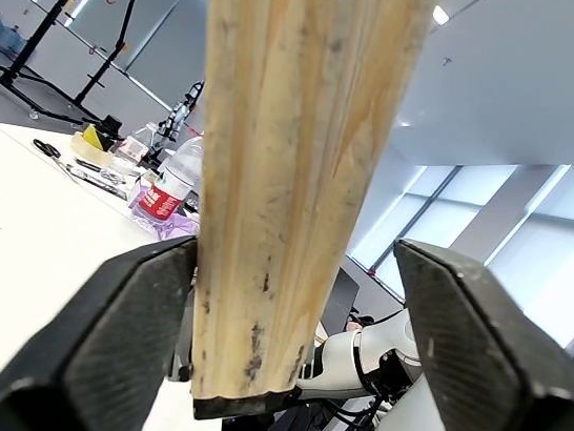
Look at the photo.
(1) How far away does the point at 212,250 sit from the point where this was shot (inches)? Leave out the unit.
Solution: 3.6
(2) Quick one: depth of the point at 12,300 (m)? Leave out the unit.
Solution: 0.400
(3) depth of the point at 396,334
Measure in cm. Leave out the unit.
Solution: 38.1
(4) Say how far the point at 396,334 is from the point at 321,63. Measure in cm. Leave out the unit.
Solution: 37.9
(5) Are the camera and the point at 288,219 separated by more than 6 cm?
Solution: Yes
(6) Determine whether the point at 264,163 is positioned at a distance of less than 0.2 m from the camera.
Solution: Yes
